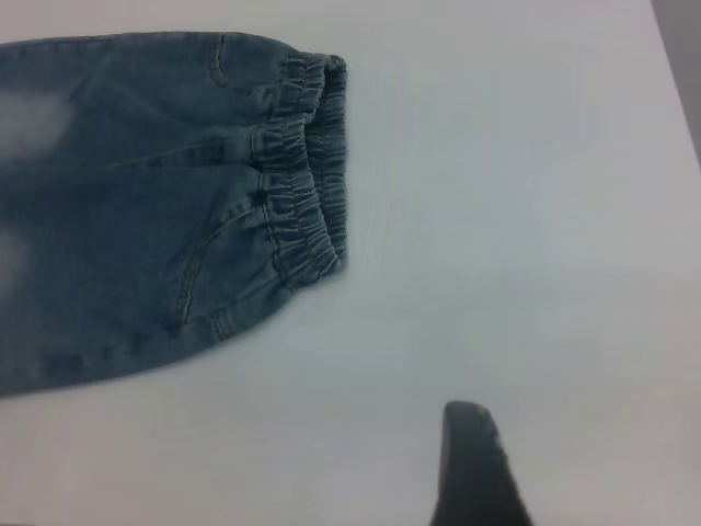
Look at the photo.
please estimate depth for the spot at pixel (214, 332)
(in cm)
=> Maybe 46.6 cm.
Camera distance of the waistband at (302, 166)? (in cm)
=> I'd say 54.3 cm.
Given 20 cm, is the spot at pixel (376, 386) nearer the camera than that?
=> No.
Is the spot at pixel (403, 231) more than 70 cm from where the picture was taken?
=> No.
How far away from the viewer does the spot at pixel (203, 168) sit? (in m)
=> Close to 0.549 m.
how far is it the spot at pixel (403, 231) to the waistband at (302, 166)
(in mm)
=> Roughly 104 mm.
